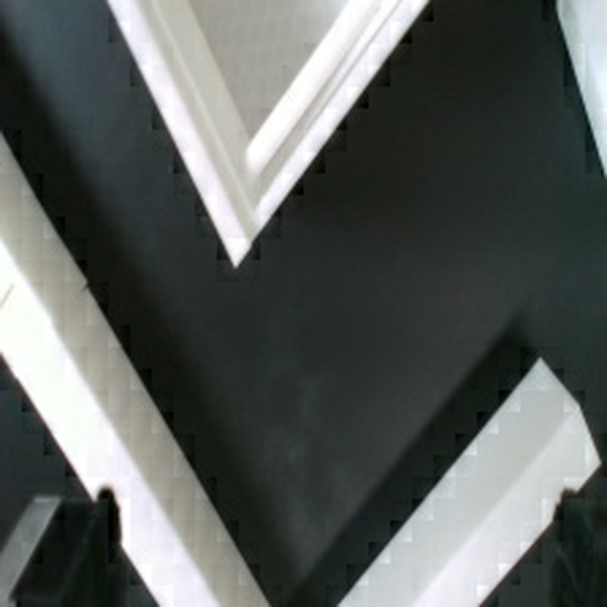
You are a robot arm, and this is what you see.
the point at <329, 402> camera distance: 0.206 m
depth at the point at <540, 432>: 0.185 m
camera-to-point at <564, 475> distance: 0.182 m
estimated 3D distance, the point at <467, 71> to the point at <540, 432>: 0.093 m
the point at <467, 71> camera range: 0.183 m
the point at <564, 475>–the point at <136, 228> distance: 0.194 m
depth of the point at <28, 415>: 0.201 m
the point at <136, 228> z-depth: 0.189 m
